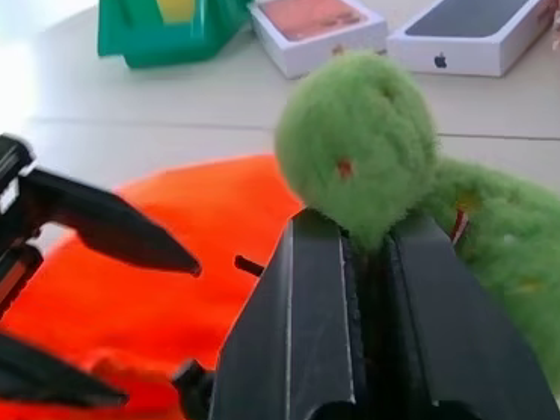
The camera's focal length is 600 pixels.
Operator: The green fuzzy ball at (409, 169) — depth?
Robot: 8.4 cm.
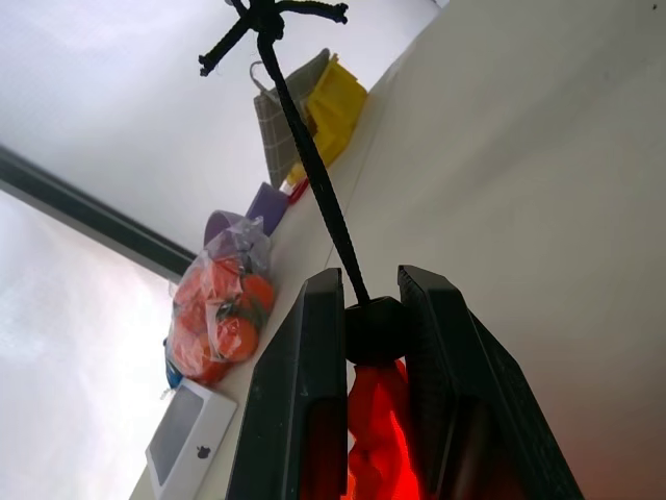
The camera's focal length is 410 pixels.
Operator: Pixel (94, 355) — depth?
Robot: 79.7 cm.
